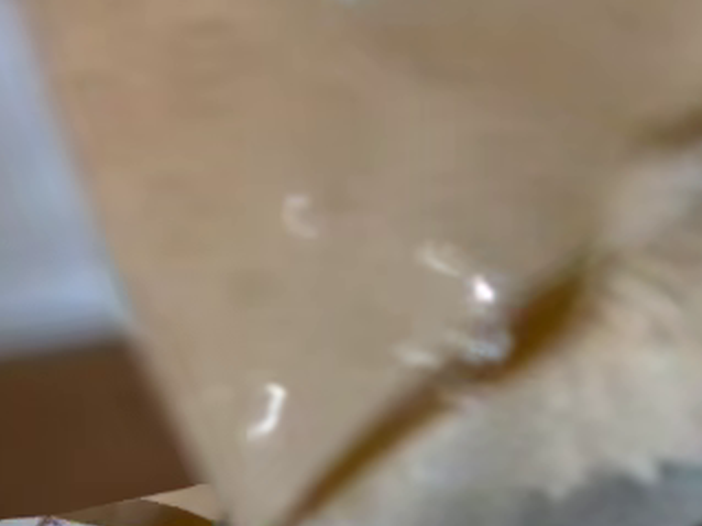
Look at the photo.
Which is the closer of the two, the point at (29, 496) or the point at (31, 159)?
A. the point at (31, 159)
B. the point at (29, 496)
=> A
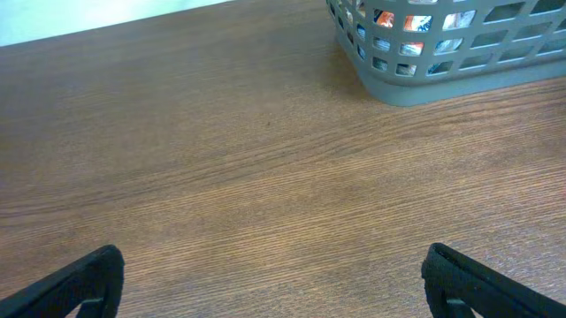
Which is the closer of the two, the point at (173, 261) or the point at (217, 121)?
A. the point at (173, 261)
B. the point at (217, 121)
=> A
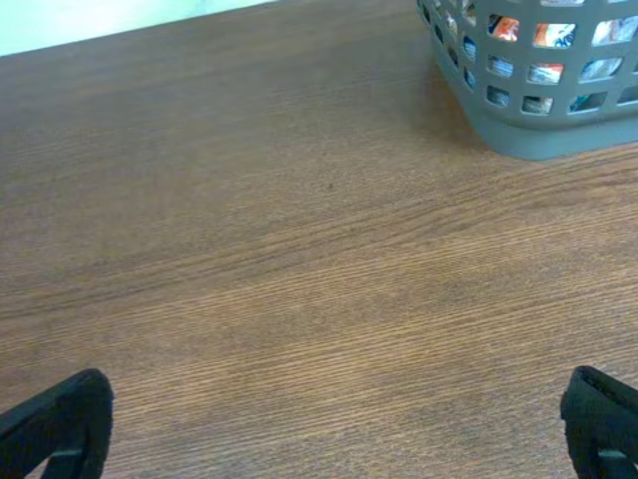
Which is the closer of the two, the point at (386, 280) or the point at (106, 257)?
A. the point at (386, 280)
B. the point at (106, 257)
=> A
